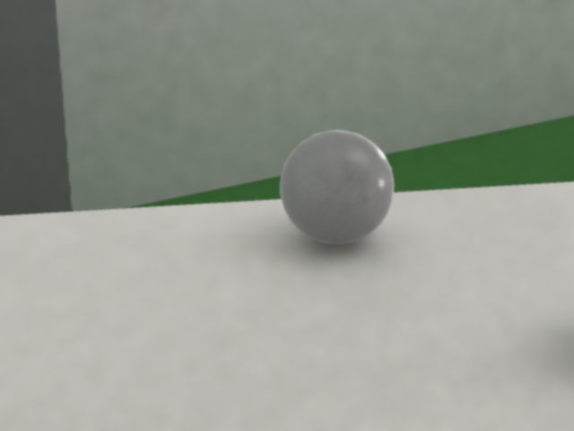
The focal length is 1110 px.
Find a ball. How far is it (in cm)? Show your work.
Pixel: (336, 187)
Endpoints: (280, 187), (393, 187)
Span in the image = 393 - 280 = 113 px
Actual span: about 4.1 cm
Depth = focal length * actual span / span in the image = 1110 * 4.1 / 113 = 40.3 cm
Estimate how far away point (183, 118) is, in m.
4.149
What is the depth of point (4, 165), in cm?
327.7
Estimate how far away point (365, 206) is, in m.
0.400
